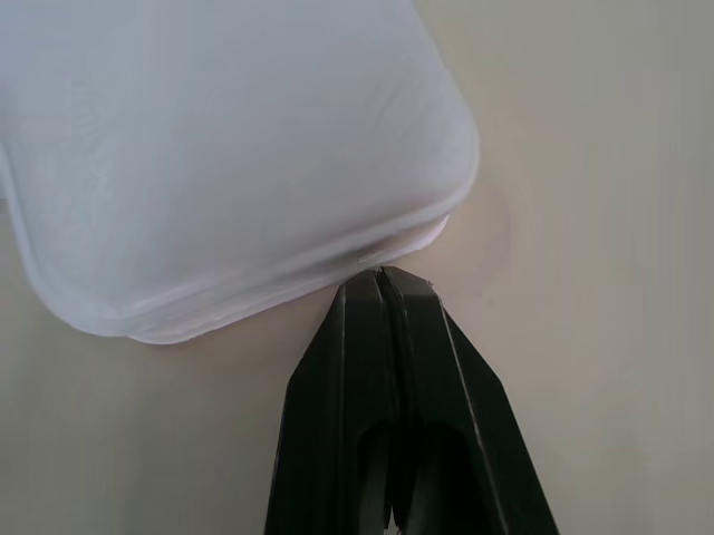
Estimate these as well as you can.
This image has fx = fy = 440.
In this picture, how far from the camera is the spot at pixel x=463, y=368, in millimeters? Just the number. 62
How far off is the spot at pixel x=357, y=219 from whoever took this picture, in millimeters? Just the number. 84
Measured from the camera, is the spot at pixel x=446, y=351 farther than the spot at pixel x=452, y=198? (Y/N) N
Tell me the distance between the spot at pixel x=446, y=351 and the spot at pixel x=191, y=300. [millimeters] Just the number. 47
What's the range from the camera to the spot at pixel x=235, y=328, in millimeters? Just the number. 92
distance the spot at pixel x=357, y=219 and the spot at pixel x=629, y=433
[millimeters] Just the number. 72
If I'm looking through this camera, how far away is the spot at pixel x=629, y=433, in millimeters? Just the number. 90
More than 200 mm between the camera and the spot at pixel x=191, y=300? (Y/N) N
